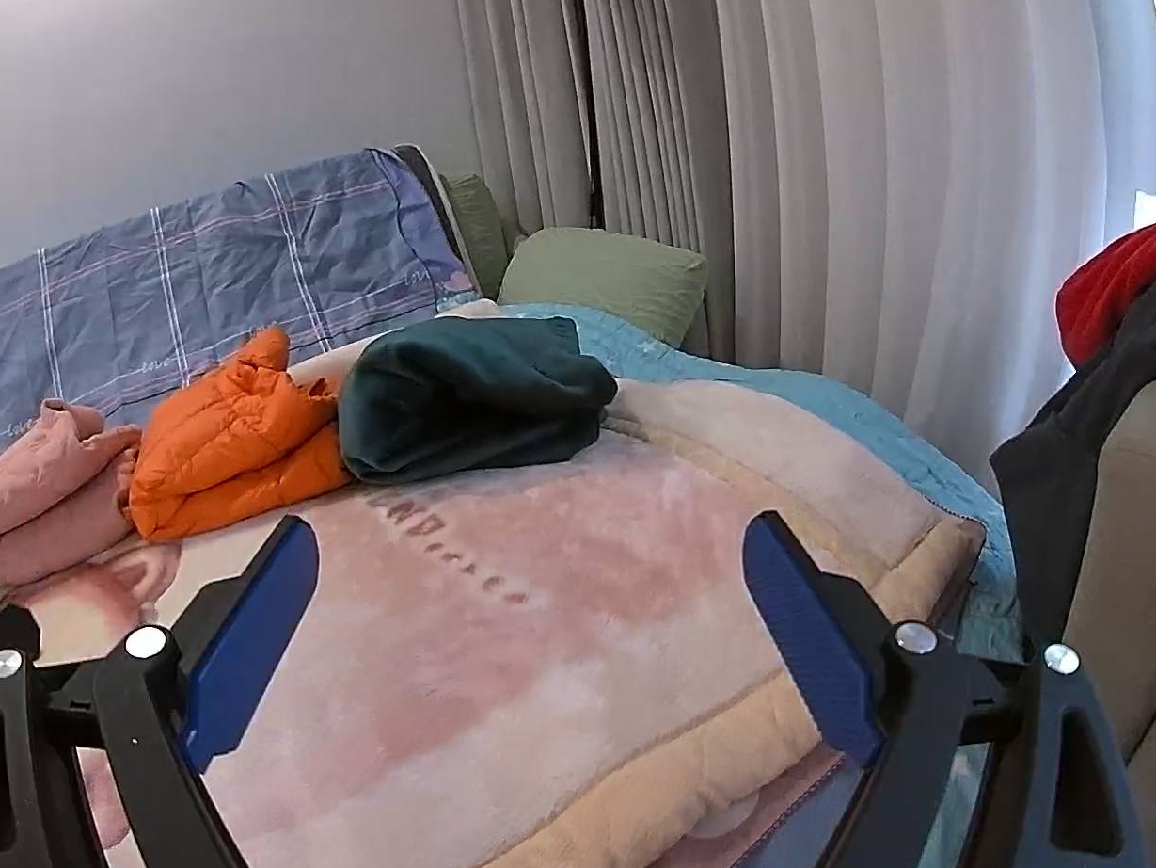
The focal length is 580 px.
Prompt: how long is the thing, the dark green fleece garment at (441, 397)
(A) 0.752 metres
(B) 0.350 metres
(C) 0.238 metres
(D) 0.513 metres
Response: C

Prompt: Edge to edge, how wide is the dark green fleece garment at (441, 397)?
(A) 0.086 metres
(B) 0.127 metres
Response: B

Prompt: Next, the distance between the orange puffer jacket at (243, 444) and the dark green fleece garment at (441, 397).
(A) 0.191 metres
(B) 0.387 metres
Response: A

